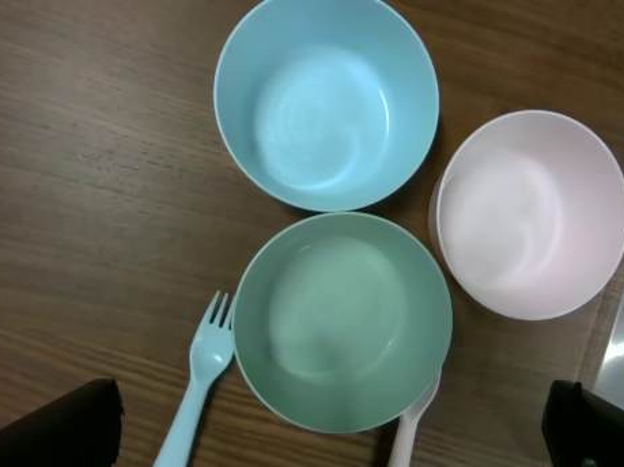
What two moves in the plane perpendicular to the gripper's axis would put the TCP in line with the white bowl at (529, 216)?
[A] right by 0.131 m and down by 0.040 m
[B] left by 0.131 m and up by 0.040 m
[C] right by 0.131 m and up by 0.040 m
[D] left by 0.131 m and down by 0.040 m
[A]
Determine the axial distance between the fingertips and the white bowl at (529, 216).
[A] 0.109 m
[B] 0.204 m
[B]
